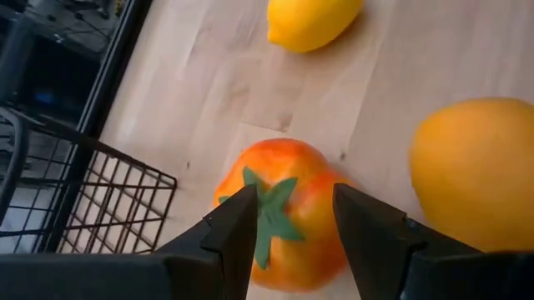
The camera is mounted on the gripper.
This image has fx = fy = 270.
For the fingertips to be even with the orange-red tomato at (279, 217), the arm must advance 6 millimeters.
